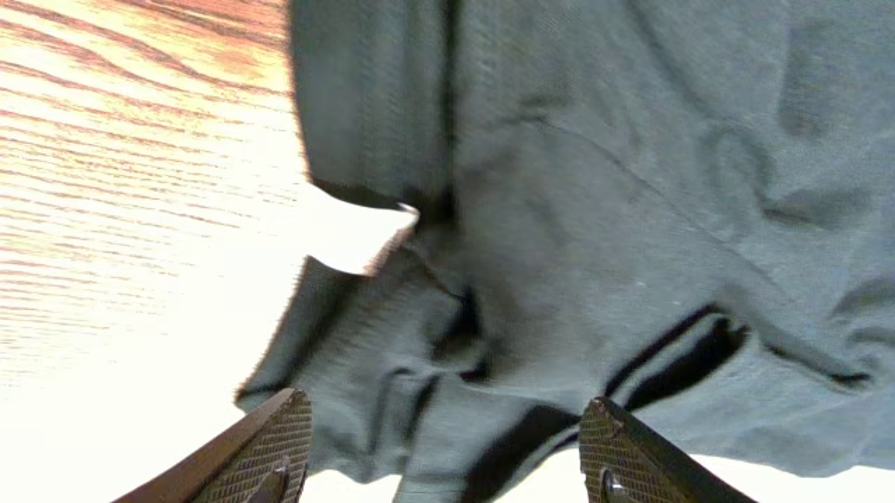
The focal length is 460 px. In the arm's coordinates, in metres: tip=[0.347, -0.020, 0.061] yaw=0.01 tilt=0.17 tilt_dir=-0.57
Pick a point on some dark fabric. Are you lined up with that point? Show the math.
Dark fabric: pixel (632, 147)
Spot straight below the gripper: (417, 248)
Error right in the image ~ 0.067 m
Error up in the image ~ 0.033 m
Image right, in the arm's axes = (cos(yaw), sin(yaw)) = (cos(0.01), sin(0.01)) = (1.000, 0.010)
Image up, in the arm's axes = (-sin(yaw), cos(yaw)) = (-0.010, 1.000)
Move = error right * image right + error up * image up = 0.067 * (1.000, 0.010) + 0.033 * (-0.010, 1.000) = (0.067, 0.034) m
New position = tip + move = (0.347, -0.020) + (0.067, 0.034) = (0.414, 0.014) m
Length of the move = sqrt(0.067**2 + 0.034**2) = 0.075 m
Lined up (within 0.02 m)? 0.075 >= 0.02, so no
